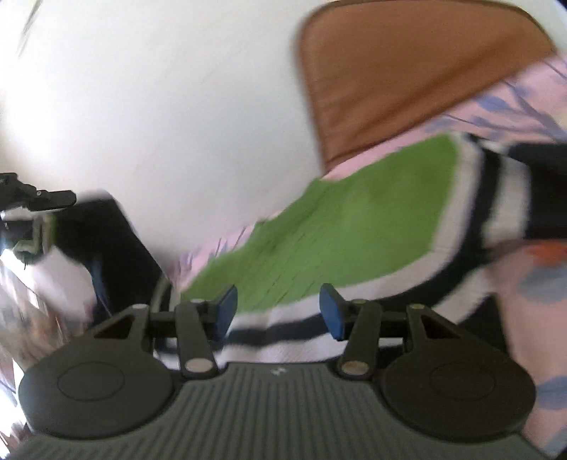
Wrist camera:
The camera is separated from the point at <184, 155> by 35.5 cm.
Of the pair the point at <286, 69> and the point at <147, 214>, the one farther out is the point at <147, 214>.
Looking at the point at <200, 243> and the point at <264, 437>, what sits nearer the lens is the point at <264, 437>.
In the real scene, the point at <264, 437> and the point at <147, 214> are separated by 51.6 cm, point to point.
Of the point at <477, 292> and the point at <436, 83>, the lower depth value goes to the point at <477, 292>.
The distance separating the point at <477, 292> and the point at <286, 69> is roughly 26.5 cm.
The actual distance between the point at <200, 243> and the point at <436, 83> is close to 45.5 cm.
